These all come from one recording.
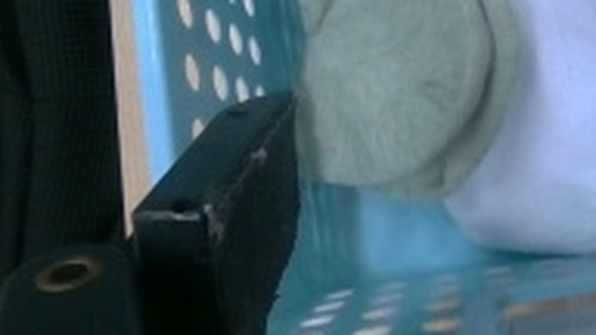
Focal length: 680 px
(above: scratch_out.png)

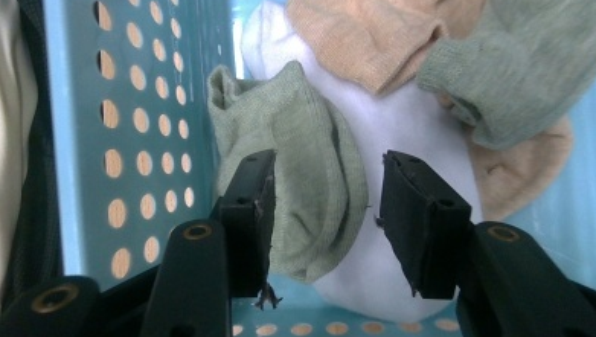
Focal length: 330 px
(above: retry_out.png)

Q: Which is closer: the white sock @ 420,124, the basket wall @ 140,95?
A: The closer one is the basket wall.
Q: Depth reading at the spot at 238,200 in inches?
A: Approximately 3.0 inches.
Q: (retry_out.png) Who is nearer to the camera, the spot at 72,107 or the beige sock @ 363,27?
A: The nearer one is the spot at 72,107.
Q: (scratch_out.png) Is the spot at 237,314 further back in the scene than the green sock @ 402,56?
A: no
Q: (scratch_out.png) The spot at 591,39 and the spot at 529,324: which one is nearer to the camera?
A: The spot at 529,324 sits closer.
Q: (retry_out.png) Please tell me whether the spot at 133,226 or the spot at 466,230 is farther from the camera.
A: the spot at 133,226
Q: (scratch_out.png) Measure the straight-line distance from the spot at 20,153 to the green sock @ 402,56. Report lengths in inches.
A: Approximately 6.4 inches.
